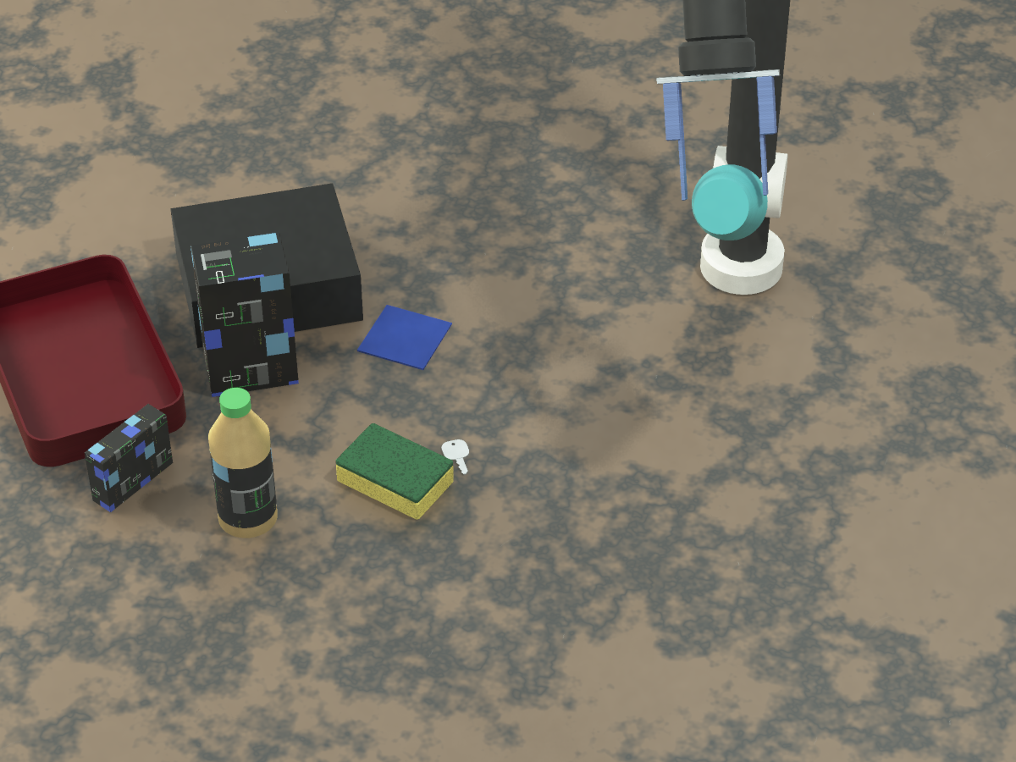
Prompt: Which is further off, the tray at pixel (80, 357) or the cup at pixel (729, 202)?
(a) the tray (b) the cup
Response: (a) the tray

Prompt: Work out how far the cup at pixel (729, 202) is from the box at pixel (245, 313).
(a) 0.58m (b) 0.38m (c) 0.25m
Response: (a) 0.58m

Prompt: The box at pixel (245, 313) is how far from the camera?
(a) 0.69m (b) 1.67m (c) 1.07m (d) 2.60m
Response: (d) 2.60m

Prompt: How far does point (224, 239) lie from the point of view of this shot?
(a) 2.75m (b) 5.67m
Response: (a) 2.75m

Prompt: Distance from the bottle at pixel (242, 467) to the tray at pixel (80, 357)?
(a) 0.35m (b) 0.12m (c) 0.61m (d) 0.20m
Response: (a) 0.35m

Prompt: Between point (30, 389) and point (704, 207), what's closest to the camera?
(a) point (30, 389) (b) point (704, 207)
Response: (b) point (704, 207)

